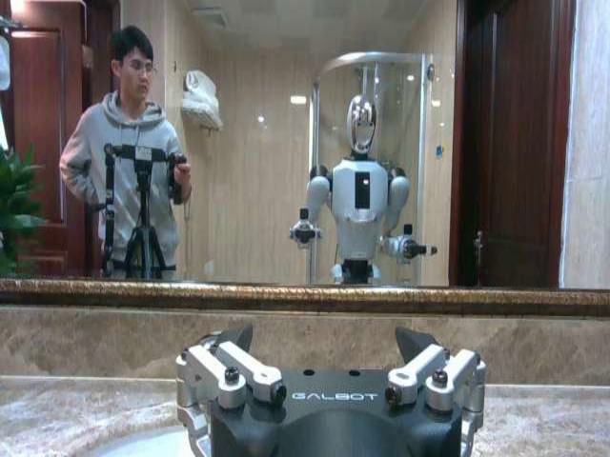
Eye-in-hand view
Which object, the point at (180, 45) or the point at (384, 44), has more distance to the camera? the point at (384, 44)
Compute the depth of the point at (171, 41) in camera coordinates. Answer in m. 2.10 m
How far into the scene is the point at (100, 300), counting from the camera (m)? 0.69 m
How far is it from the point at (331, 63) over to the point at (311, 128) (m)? 0.59 m
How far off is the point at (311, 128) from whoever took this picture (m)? 3.00 m
